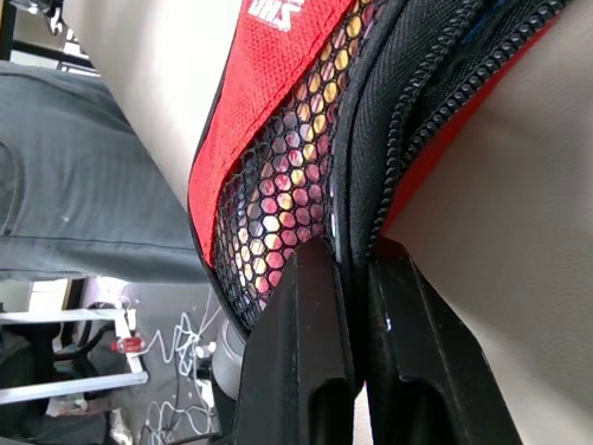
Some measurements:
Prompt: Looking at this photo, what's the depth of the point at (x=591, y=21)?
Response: about 8.6 cm

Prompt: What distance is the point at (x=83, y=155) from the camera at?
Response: about 52.1 cm

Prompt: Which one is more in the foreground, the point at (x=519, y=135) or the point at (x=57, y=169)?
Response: the point at (x=519, y=135)

